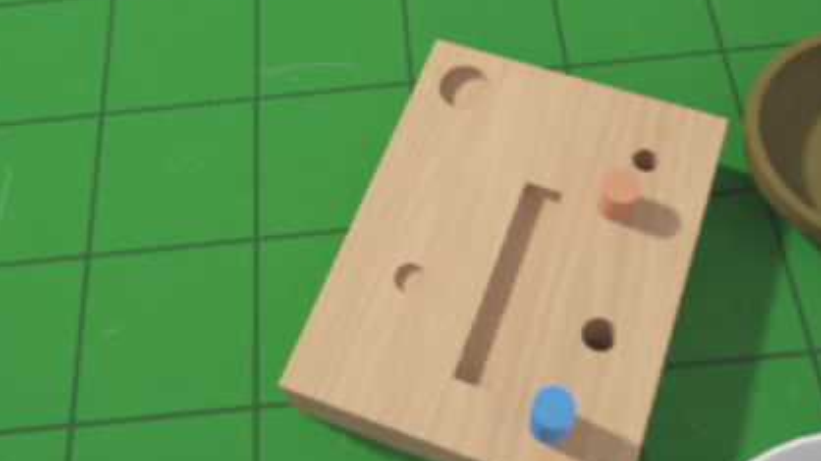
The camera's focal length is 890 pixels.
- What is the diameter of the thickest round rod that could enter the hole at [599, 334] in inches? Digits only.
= 0.4
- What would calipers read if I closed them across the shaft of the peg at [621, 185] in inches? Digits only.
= 0.5
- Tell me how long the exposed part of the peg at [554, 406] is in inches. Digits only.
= 0.7
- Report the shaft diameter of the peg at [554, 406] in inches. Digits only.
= 0.4
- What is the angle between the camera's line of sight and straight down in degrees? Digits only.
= 26
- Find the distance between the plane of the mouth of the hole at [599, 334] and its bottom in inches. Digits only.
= 0.8
